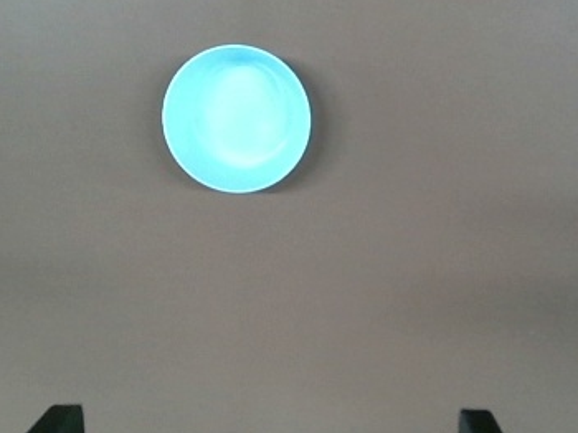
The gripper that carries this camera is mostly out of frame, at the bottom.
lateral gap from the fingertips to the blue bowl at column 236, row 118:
left: 2.2 in
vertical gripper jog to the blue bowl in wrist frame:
up: 3.0 in
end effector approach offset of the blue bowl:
15.8 in
